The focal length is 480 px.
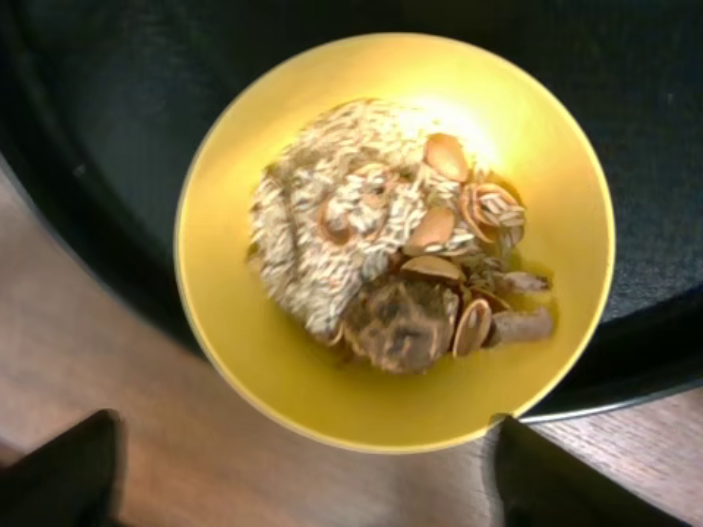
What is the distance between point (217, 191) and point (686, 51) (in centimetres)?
15.3

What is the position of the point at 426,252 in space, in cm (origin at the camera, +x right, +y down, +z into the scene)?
(2.4, -0.4, 15.8)

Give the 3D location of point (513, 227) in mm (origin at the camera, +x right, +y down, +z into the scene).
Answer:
(53, -12, 162)

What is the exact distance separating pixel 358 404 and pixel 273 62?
0.12 meters

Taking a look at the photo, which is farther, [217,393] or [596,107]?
[217,393]

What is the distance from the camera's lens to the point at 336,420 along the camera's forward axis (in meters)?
0.15

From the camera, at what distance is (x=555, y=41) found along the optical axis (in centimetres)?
16.0

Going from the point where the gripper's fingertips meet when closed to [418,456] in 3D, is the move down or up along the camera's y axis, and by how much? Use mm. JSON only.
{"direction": "down", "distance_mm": 48}

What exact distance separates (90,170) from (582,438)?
0.23 metres

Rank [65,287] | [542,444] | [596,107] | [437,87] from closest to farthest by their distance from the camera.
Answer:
[542,444] → [437,87] → [596,107] → [65,287]

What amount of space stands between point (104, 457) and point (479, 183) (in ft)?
0.44

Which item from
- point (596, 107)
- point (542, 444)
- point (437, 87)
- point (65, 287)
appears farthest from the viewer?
point (65, 287)

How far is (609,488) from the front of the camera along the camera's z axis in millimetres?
68

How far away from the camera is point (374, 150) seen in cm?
15.9

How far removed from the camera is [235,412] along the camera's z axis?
0.21 m

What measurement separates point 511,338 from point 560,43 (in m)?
0.10

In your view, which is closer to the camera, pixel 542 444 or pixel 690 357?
pixel 542 444

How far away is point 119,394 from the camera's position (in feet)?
0.70

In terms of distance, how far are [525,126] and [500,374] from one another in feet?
0.25

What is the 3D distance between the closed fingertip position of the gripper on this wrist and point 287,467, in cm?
13.7

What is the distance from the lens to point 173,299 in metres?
0.19

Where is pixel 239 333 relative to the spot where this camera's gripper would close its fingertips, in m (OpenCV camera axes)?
(-0.027, -0.012, 0.060)

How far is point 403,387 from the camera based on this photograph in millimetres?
171

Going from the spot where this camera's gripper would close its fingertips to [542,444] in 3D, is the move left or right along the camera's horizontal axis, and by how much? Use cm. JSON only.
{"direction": "right", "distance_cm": 4.1}

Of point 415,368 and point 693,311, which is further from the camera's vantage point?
point 693,311

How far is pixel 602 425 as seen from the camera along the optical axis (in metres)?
0.20

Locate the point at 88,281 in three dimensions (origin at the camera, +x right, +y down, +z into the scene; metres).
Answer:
(-0.117, 0.008, 0.200)
